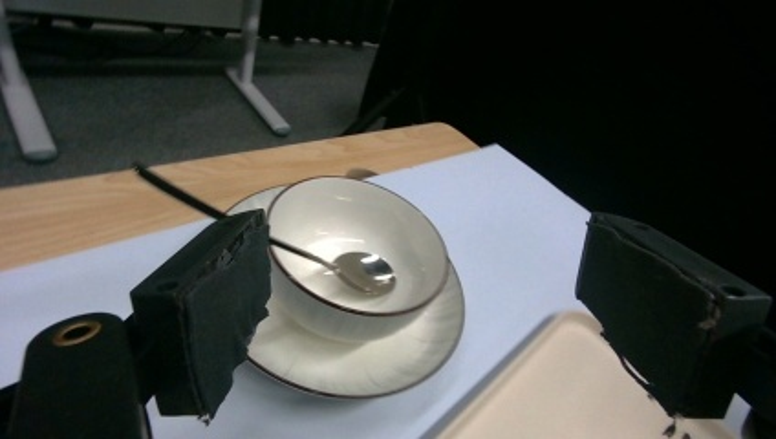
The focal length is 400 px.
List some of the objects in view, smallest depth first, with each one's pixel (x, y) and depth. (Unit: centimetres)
white plate: [280, 348], 23.5 cm
metal spoon: [366, 273], 27.2 cm
white bowl: [328, 218], 27.6 cm
beige tray: [566, 381], 30.3 cm

